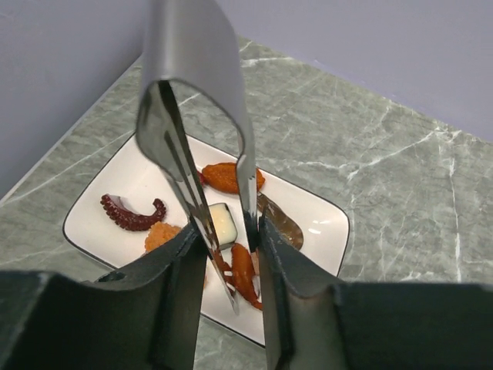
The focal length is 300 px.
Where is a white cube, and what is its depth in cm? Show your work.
Location: (224, 223)
Endpoints: (218, 202), (230, 246)
Span in the image = sqrt((230 - 218)^2 + (246 - 202)^2) = 46 px
Actual span: about 4.4 cm
Distance = focal length * actual span / span in the image = 300 * 4.4 / 46 = 28.7 cm
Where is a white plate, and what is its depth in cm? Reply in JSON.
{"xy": [327, 220], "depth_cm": 31.2}
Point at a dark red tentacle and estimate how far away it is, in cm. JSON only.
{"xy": [129, 218], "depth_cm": 28.5}
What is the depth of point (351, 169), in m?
0.37
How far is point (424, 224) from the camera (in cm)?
35.2
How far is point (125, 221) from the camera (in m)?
0.28
